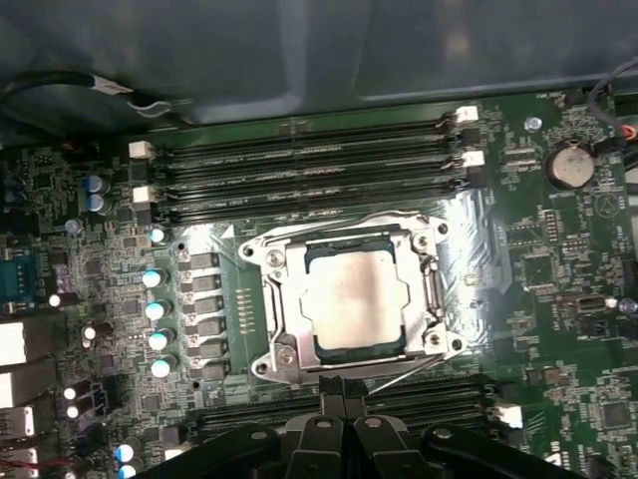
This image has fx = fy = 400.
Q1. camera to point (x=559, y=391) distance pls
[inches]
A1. 7.6

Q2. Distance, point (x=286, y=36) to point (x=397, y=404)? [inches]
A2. 6.5

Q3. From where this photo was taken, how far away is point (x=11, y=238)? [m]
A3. 0.179

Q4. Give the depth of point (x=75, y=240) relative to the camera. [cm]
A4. 19.0

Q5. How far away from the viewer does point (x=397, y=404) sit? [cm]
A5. 18.8

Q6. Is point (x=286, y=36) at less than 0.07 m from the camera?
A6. no

